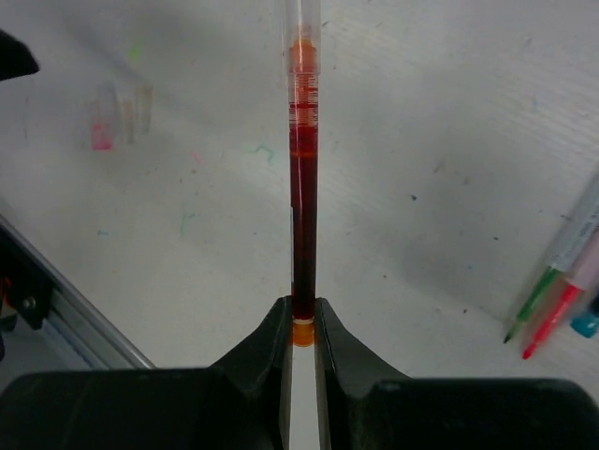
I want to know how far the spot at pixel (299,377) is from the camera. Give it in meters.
0.256

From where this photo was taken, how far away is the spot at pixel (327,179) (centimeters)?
21.8

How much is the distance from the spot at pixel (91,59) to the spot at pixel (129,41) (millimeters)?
50

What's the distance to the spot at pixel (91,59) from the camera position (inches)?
11.7

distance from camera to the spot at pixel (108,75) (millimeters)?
292

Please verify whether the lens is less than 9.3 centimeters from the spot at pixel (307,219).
No

